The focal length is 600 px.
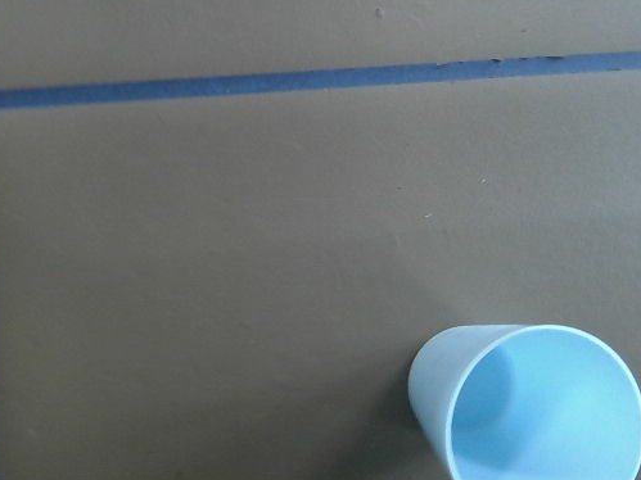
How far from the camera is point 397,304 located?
30.1 cm

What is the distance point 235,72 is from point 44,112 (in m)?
0.094

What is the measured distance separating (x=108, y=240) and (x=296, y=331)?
10.1cm

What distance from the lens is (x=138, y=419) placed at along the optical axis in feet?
0.923

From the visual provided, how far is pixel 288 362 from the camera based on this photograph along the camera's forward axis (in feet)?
0.959

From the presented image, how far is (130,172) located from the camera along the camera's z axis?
28.7 centimetres

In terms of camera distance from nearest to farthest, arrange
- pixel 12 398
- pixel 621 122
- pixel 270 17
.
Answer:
pixel 12 398 < pixel 270 17 < pixel 621 122

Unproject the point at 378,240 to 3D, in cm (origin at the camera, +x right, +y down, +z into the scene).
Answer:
(2.9, 0.0, 30.1)

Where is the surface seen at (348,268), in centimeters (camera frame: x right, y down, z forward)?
(1.4, 1.4, 29.8)

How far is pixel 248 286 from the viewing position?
29.1cm

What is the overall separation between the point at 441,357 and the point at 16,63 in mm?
242

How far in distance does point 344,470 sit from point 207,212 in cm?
14.3

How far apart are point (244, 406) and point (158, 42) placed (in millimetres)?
183

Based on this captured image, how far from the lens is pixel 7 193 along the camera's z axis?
0.913 feet

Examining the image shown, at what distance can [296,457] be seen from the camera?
29.0 cm

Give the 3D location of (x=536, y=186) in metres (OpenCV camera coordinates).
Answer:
(0.111, -0.027, 0.313)

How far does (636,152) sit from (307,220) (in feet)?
0.583

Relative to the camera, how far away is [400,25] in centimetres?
30.8

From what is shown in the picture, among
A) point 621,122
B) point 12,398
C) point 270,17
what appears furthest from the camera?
point 621,122

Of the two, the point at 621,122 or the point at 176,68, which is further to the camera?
the point at 621,122

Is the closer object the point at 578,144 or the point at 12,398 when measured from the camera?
the point at 12,398

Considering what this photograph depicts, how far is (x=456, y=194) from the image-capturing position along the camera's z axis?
30.7cm

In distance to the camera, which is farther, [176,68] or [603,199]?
[603,199]
